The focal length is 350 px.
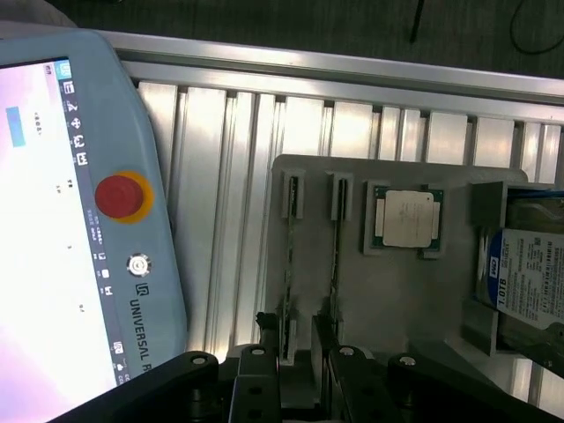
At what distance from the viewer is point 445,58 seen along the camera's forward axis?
1107 mm

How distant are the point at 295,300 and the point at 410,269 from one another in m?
0.096

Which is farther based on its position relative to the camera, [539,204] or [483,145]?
[483,145]

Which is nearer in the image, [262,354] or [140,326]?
[262,354]

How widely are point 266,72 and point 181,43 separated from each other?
0.071m

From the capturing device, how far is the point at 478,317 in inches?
10.35

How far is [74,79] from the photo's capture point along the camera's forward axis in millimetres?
247

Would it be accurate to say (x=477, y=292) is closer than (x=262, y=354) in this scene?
No

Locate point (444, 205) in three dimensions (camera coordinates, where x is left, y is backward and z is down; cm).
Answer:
(-12.7, -26.8, -0.8)

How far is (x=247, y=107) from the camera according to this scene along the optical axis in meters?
0.283

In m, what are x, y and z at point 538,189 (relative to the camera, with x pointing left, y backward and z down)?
(-0.177, -0.237, -0.018)

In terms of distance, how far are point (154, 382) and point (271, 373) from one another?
3.0 centimetres

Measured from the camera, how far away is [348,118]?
0.283 meters

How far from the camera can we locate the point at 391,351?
28.2cm

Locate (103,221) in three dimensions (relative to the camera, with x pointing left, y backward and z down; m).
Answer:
(0.129, -0.250, 0.004)

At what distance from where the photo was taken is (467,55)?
1110 millimetres

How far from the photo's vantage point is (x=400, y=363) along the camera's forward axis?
0.100 metres

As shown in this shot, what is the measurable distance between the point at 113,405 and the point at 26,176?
23.9 centimetres

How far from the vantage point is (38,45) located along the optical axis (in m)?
0.245

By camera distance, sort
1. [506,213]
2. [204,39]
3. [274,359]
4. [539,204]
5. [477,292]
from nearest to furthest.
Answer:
[274,359] < [539,204] < [506,213] < [477,292] < [204,39]

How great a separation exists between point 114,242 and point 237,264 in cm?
9.5

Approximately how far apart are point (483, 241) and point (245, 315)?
0.653ft

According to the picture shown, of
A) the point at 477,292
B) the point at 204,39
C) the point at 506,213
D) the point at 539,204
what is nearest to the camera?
the point at 539,204
